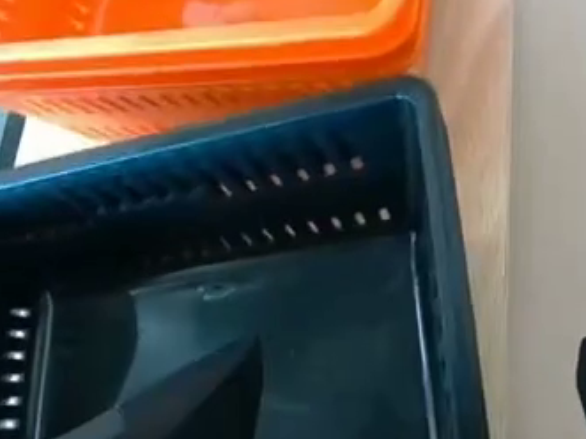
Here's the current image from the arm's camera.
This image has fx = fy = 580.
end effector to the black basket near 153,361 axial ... 6.6 cm
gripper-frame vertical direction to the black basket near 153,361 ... down
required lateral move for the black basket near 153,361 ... left
